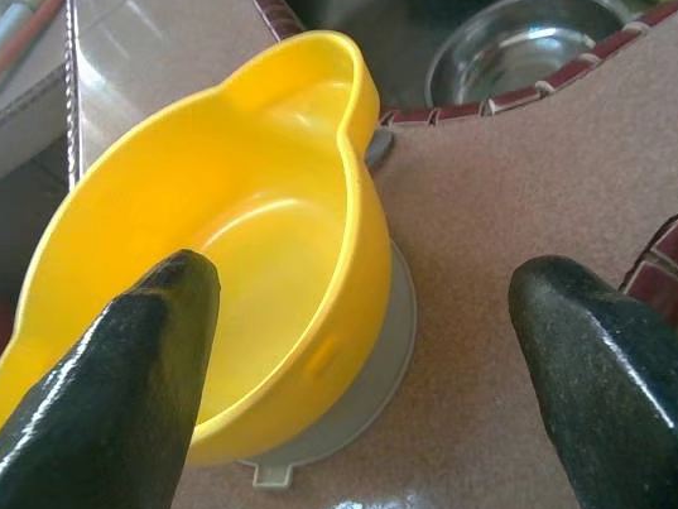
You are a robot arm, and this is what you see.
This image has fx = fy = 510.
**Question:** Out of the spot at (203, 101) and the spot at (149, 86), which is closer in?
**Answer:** The spot at (203, 101).

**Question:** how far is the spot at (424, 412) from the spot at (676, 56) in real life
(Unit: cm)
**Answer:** Roughly 15.1 cm.

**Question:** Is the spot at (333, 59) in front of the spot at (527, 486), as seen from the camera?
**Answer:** Nope.

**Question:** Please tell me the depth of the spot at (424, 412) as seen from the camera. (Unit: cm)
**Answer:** Roughly 15.6 cm.

